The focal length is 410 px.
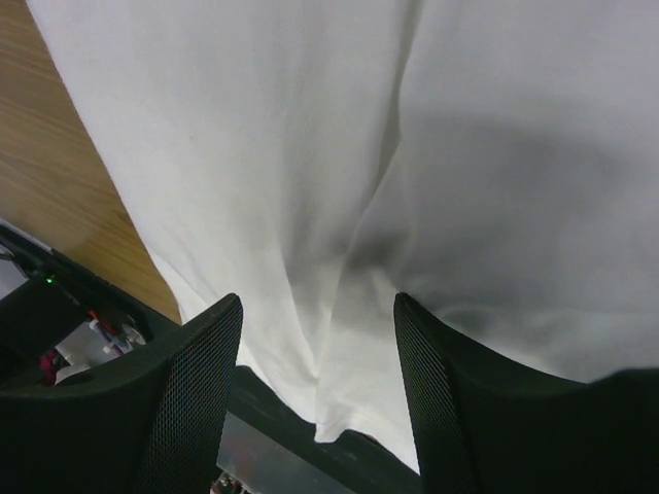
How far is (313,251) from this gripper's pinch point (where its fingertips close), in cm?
2.2

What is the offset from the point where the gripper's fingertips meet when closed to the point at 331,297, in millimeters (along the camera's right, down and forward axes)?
(6, 1, 22)

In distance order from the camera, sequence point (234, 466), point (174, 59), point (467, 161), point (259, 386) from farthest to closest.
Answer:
point (234, 466) → point (259, 386) → point (174, 59) → point (467, 161)

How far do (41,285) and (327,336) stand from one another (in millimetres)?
318

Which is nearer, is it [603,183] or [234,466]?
[603,183]

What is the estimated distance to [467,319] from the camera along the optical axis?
0.472 ft

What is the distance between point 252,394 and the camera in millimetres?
333

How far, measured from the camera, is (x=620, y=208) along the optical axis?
0.311 feet

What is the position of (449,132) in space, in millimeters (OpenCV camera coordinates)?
(30, -30, 104)

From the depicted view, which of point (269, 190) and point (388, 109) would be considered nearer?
point (388, 109)

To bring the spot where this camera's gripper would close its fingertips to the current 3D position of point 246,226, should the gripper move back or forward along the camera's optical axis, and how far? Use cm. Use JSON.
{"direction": "forward", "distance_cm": 2.5}

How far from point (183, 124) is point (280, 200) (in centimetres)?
4.8

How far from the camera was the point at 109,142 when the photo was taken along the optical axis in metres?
0.188

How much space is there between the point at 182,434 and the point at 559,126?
0.110 m

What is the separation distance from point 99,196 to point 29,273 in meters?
0.248

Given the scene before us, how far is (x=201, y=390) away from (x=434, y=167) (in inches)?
3.39

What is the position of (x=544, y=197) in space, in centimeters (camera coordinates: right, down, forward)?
(5.4, -1.3, 10.3)

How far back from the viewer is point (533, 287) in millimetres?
122

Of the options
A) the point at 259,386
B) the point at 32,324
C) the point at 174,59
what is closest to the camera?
the point at 174,59

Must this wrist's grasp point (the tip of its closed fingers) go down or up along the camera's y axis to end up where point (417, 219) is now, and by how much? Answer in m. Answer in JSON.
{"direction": "up", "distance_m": 0.029}

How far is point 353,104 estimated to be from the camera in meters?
0.112

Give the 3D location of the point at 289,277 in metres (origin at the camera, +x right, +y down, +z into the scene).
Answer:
(-0.019, 0.012, 0.177)

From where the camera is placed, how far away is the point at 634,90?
7.9 centimetres

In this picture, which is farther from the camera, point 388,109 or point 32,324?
point 32,324

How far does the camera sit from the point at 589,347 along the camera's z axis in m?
0.126

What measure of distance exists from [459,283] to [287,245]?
0.228 feet

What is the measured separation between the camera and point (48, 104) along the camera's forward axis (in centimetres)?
19.6
